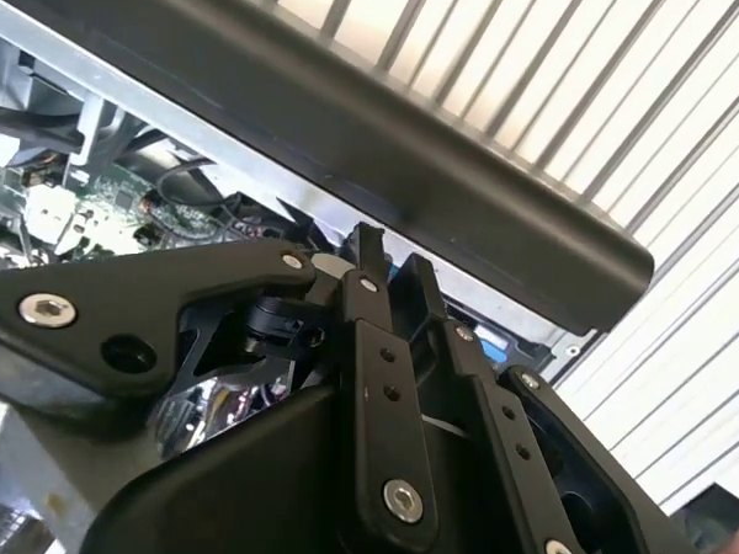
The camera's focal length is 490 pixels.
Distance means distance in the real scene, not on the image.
- Quick check: how far is the spot at pixel (467, 160) from the spot at pixel (637, 42)?
- 0.188 m.
- Give me the range from the camera to the spot at pixel (723, 383).
- 0.374 m.
- Give me the depth of the spot at pixel (308, 207).
- 0.173 m.
- Distance of the spot at pixel (303, 46) from the lens?
- 0.157 m.
- Estimate the camera's range to the spot at pixel (496, 52).
- 0.283 m.
- Compare the depth of the spot at pixel (81, 291) and the spot at pixel (637, 42). Which is farther?
- The spot at pixel (637, 42).
